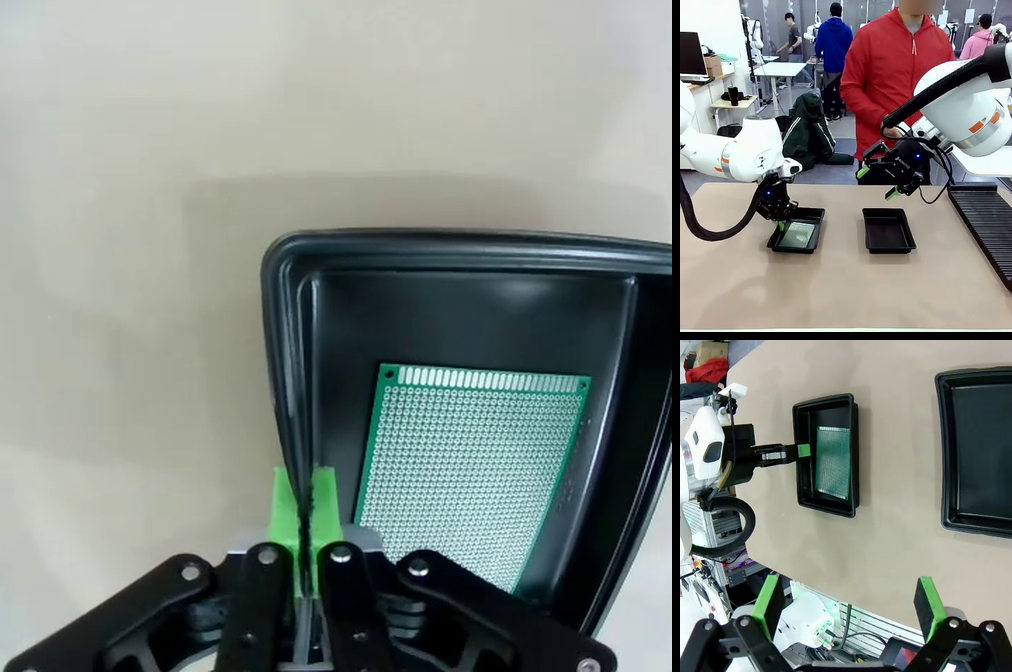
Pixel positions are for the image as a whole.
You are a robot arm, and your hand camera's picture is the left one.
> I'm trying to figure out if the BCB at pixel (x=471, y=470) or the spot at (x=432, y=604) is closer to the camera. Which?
spot at (x=432, y=604)
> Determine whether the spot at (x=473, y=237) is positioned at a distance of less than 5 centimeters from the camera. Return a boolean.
False
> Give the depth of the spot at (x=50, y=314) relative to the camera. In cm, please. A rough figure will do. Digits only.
14
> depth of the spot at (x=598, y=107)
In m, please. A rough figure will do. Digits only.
0.14
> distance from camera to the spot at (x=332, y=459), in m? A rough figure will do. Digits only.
0.16
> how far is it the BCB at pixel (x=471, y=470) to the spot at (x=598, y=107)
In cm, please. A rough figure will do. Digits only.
13
